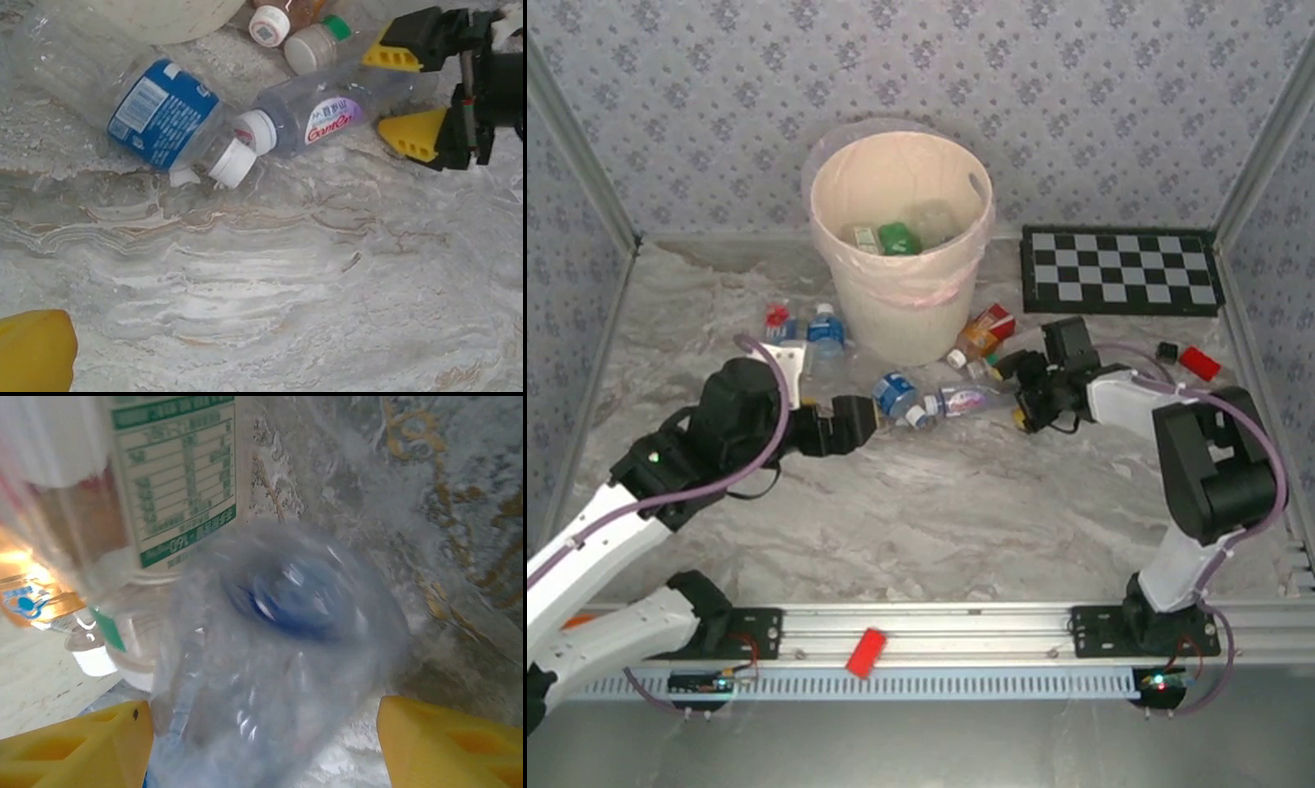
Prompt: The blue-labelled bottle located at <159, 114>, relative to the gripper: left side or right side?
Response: left

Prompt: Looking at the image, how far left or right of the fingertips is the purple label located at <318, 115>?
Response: right 5 millimetres

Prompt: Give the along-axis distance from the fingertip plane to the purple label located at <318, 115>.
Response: about 261 millimetres

